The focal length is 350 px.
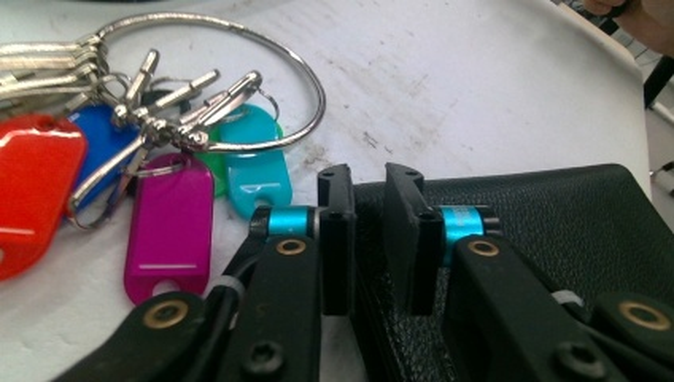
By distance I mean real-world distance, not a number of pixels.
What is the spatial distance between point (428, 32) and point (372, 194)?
0.567 feet

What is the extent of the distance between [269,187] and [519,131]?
16.6cm

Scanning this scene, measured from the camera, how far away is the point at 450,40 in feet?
0.80

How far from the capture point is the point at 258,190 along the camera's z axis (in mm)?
119

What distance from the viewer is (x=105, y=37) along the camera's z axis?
13.2cm

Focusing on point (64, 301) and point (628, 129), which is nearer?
point (64, 301)

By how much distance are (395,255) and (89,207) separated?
9.0 centimetres

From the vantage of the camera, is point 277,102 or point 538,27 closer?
point 277,102

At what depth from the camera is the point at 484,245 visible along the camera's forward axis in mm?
73

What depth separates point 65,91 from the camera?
106 mm

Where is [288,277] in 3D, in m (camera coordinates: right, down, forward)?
(-0.009, 0.016, 0.063)

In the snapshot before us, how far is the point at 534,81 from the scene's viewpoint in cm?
25.7

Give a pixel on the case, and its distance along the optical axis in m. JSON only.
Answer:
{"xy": [539, 215], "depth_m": 0.148}

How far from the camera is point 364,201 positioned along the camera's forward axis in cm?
11.2

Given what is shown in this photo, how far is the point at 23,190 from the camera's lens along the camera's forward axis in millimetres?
86

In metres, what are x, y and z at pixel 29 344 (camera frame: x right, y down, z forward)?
(-0.073, 0.037, 0.082)

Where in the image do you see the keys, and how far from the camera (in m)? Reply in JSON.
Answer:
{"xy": [159, 144], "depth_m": 0.107}

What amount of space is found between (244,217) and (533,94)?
22.9 cm

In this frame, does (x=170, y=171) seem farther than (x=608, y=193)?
No
